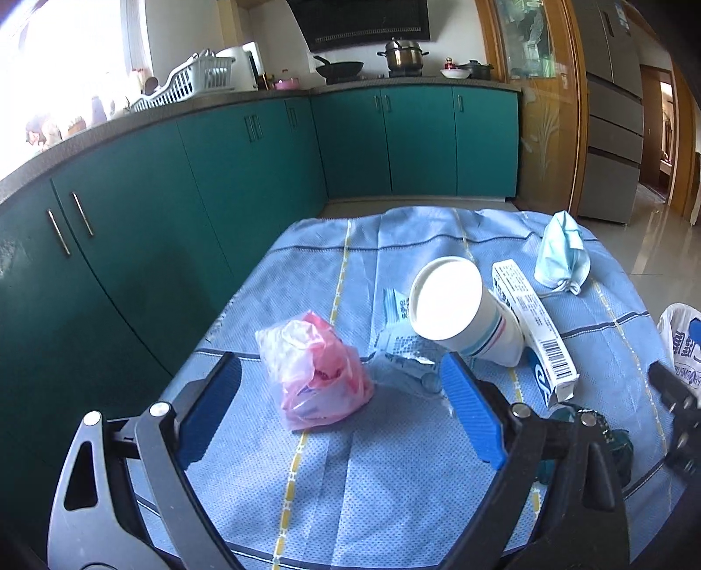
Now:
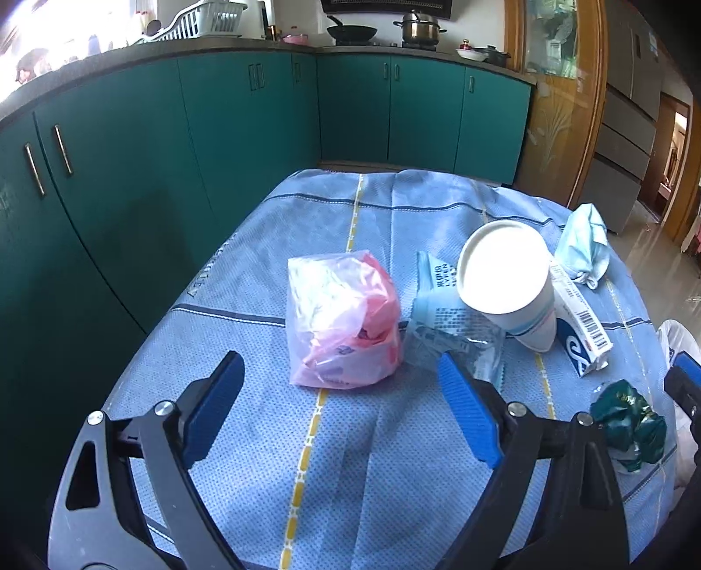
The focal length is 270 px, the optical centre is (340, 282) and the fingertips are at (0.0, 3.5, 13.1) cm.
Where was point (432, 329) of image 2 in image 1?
[394, 354]
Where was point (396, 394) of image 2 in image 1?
[372, 411]
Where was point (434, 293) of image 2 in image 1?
[398, 324]
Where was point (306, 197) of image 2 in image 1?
[302, 248]
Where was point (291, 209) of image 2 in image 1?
[289, 261]
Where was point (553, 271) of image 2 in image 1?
[514, 290]
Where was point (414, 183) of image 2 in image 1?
[399, 221]
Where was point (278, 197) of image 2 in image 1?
[278, 250]
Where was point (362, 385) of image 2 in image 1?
[338, 416]
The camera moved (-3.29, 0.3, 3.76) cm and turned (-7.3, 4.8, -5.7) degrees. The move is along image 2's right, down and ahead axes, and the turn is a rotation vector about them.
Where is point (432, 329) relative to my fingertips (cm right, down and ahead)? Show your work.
In image 1: (394, 354)
Lens distortion: small
With the camera's turn undone = (394, 354) rotated by (7.3, -4.8, 5.7) degrees = (364, 321)
Shift in x = 364 − 432 = -68 px
Pixels from centre = 364 − 340 = 24 px
Depth = (focal length × move right − pixels from centre × move ahead) ÷ shift = (270 × (-3.29) − 24 × 3.76) ÷ (-68) = (-888.3 − 90.24) ÷ (-68) = -978.54 ÷ (-68) = 14.4 cm
Right of the camera ≈ 5.2 cm
Down from the camera ≈ 2.6 cm
Offset = (right, down, depth) − fingertips = (5.2, 2.6, 14.4) − (0.0, 3.5, 13.1) = (5.2, -0.9, 1.3) cm
Between the fingers? no
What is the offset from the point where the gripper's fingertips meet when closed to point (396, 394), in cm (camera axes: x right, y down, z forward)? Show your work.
In image 1: (372, 411)
Lens distortion: small
With the camera's turn undone = (372, 411) rotated by (7.3, -4.8, 5.7) degrees = (338, 372)
Shift in x = 338 − 396 = -58 px
Pixels from centre = 338 − 340 = -2 px
Depth = (focal length × move right − pixels from centre × move ahead) ÷ shift = (270 × (-3.29) − (-2) × 3.76) ÷ (-58) = (-888.3 − (-7.52)) ÷ (-58) = -880.78 ÷ (-58) = 15.2 cm
Right of the camera ≈ 3.4 cm
Down from the camera ≈ 6.9 cm
Offset = (right, down, depth) − fingertips = (3.4, 6.9, 15.2) − (0.0, 3.5, 13.1) = (3.4, 3.4, 2.1) cm
Between the fingers? no
